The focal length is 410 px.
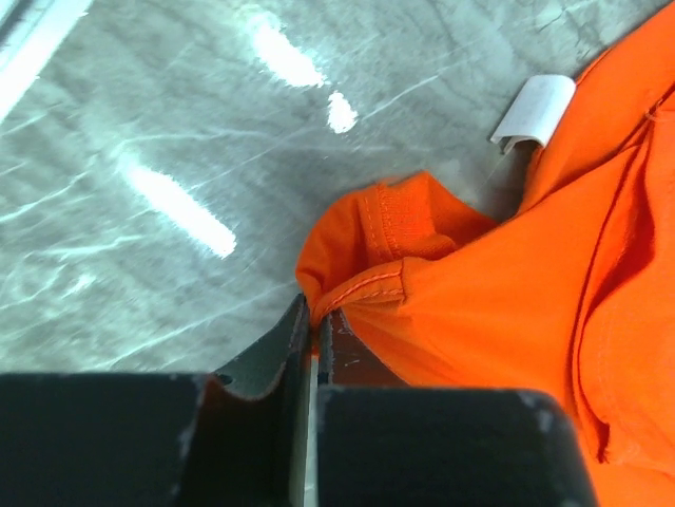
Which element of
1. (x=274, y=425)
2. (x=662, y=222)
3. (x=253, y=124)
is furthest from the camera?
(x=662, y=222)

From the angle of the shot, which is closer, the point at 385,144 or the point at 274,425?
the point at 274,425

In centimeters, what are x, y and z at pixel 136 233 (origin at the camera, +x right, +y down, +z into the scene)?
(-7.8, -0.9, 16.1)

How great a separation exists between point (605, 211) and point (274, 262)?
0.144 metres

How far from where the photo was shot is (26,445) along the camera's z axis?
31 millimetres

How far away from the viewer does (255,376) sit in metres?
0.078

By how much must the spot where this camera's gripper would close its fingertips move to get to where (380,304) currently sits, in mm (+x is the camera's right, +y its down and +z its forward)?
(23, 1, 14)

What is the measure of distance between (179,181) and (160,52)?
0.147 feet

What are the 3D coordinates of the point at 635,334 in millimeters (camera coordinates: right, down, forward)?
(140, 36, 190)

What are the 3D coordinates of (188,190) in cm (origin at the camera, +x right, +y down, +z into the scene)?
(-5.7, -2.5, 15.8)

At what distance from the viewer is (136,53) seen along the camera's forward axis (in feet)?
0.464

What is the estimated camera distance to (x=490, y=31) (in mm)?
151

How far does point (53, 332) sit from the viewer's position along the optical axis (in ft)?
0.558

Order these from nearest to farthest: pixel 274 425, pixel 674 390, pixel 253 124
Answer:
pixel 274 425, pixel 253 124, pixel 674 390

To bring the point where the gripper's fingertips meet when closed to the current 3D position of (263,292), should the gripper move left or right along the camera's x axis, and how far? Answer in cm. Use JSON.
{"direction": "left", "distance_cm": 2.5}

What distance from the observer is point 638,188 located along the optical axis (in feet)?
0.573

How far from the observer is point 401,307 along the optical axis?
162 millimetres

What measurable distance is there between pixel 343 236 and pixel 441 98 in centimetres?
6.4

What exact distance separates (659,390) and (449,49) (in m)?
0.187

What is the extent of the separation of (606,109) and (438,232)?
8.3 cm

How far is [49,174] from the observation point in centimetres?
15.1

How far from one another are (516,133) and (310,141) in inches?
3.08

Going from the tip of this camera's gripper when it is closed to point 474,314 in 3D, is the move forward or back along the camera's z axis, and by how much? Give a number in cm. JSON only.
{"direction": "forward", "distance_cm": 2.4}

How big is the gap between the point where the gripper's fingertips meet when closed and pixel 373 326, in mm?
30

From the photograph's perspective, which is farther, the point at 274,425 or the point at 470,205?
the point at 470,205

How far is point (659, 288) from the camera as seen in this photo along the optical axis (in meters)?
0.183
